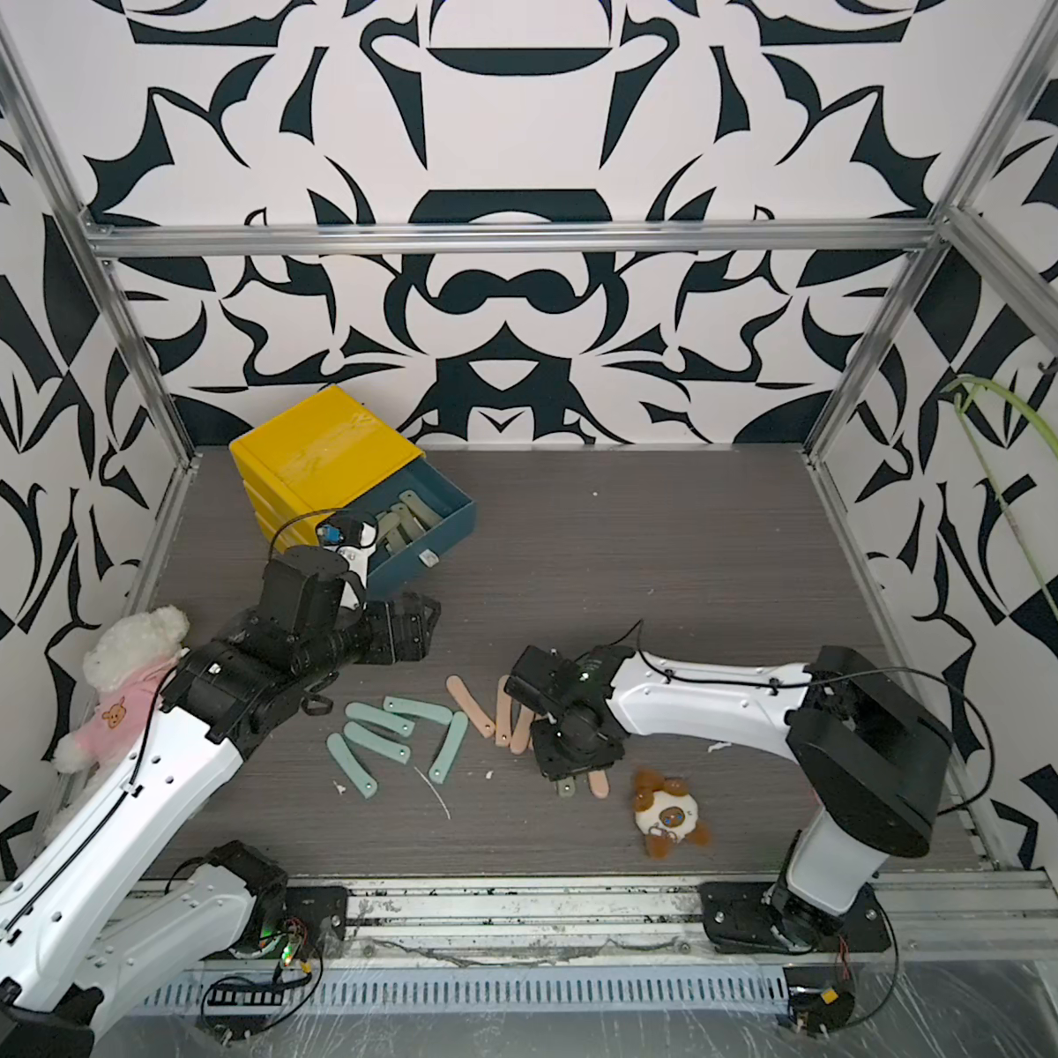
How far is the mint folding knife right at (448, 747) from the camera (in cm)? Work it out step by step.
True size ≈ 9.7 cm
Edge pixels: (433, 782), (464, 712)
Size in the image = √((464 − 433)² + (782 − 712)²) = 77 px
Focal length ≈ 670 px
Distance from the camera = focal length × true size / size in the image = 670 × 9.7 / 77 = 84.4 cm
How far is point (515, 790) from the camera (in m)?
0.854
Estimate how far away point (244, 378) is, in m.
1.145
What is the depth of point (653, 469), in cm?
122.4
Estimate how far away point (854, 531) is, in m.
1.178
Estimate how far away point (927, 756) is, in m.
0.485
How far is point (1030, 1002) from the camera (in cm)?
71.2
